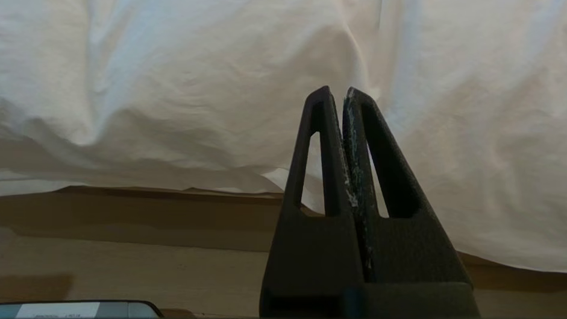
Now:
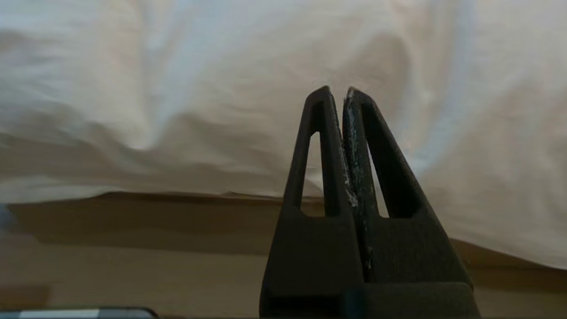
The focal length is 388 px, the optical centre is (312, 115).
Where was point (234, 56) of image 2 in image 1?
[176, 50]
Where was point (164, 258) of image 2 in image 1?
[139, 253]
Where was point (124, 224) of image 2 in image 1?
[97, 219]
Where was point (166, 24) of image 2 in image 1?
[111, 17]
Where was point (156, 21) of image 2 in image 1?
[101, 14]
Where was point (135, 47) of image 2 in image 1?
[79, 41]
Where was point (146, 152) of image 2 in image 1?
[91, 148]
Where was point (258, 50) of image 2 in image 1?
[200, 45]
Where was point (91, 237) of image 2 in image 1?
[66, 232]
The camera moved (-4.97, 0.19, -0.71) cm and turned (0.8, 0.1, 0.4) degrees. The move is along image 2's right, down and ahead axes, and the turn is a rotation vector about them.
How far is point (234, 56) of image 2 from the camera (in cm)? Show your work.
In image 1: (176, 50)
Lens distortion: small
Without the rotation = (176, 50) rotated by (-0.8, -0.1, -0.4) degrees = (175, 56)
Disparity in x = 175 - 234 = -59 px
Pixels from centre = 175 - 312 = -137 px
Depth = (focal length * move right - pixels from centre * move ahead) / disparity = (388 * (-4.97) - (-137) * (-0.71)) / (-59) = (-1928.36 - 97.27) / (-59) = -2025.63 / (-59) = 34.3 cm
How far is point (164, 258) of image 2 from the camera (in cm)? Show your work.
In image 1: (139, 253)
Lens distortion: small
Without the rotation = (139, 253) rotated by (-0.8, -0.1, -0.4) degrees = (138, 260)
Disparity in x = 138 - 164 = -26 px
Pixels from centre = 138 - 312 = -174 px
Depth = (focal length * move right - pixels from centre * move ahead) / disparity = (388 * (-4.97) - (-174) * (-0.71)) / (-26) = (-1928.36 - 123.54) / (-26) = -2051.9 / (-26) = 78.9 cm
